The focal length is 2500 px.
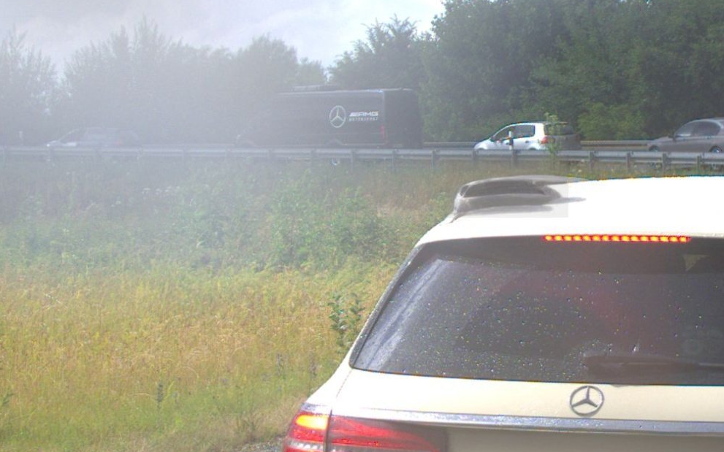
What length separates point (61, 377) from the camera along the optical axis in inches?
755

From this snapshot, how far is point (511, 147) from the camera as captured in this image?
75.5 m

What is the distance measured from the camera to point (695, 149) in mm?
66796

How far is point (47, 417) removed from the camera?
646 inches

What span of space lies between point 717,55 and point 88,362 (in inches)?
2459

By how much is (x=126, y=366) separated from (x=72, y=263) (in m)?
12.3

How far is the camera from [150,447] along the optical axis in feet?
44.7

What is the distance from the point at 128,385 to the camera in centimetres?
1812

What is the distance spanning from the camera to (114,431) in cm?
1462

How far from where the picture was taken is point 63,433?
49.1 ft

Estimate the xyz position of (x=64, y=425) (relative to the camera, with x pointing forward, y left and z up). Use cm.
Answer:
(1551, 184, -123)

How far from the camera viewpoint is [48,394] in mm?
17775

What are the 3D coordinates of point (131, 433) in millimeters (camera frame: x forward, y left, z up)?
(14754, 1360, -1216)

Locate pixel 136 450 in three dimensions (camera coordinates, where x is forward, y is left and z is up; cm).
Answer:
(1373, 123, -122)
